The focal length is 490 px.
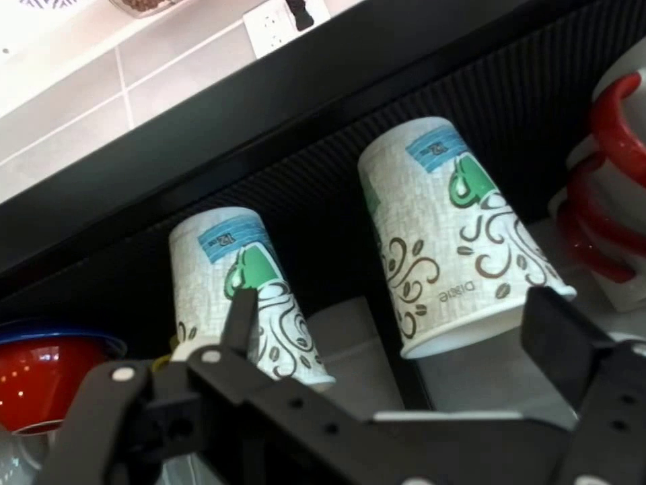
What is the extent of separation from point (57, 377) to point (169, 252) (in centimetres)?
13.3

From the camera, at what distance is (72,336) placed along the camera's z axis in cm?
35.2

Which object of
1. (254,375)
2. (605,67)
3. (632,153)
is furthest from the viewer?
(605,67)

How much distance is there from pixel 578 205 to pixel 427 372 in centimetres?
23.2

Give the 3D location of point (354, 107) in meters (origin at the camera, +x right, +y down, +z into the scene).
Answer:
(0.015, -0.066, 0.243)

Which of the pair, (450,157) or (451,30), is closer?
(451,30)

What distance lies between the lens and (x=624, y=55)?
269 millimetres

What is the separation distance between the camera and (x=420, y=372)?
513 millimetres

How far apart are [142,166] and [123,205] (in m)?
0.023

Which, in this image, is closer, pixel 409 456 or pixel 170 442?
pixel 409 456

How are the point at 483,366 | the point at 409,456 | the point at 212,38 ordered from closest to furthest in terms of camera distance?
the point at 409,456, the point at 483,366, the point at 212,38

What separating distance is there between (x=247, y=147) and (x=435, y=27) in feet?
0.339

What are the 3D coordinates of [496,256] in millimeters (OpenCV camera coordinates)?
(78, 6, 226)

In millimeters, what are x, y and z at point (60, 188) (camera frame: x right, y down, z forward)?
(-152, -31, 279)

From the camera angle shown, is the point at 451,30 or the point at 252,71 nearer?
the point at 451,30

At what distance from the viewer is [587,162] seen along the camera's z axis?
1.150 ft

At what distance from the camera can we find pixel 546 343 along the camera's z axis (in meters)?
0.148

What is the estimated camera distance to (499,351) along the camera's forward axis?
1.614 ft

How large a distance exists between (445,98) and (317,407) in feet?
0.679

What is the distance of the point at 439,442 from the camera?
0.295 ft

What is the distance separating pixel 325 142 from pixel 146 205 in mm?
103

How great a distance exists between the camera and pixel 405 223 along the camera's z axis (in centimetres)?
25.0

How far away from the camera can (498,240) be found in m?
0.231
